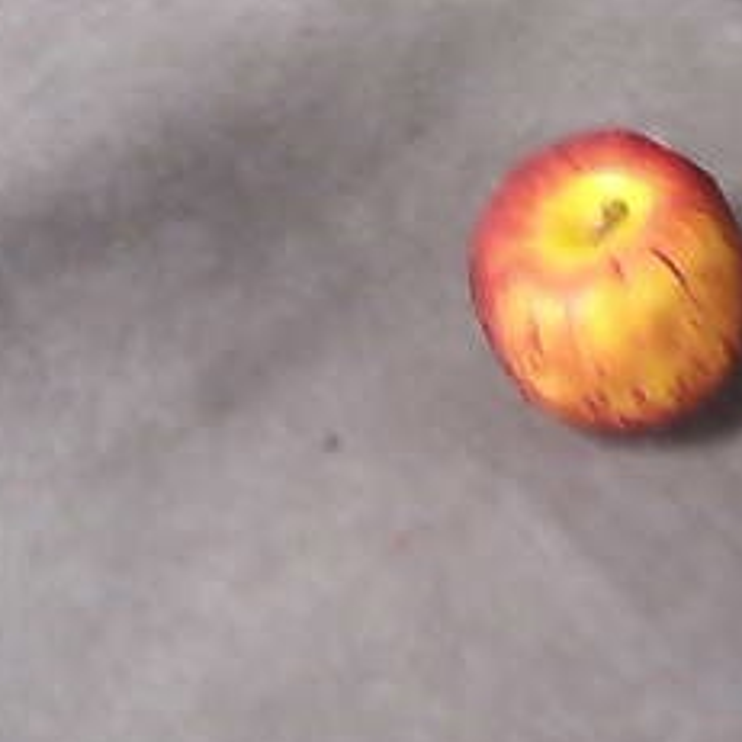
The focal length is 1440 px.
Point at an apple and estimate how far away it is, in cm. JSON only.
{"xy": [608, 258], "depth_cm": 35.7}
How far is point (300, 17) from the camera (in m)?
0.53
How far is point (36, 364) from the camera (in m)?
0.48
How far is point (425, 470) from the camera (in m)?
0.42
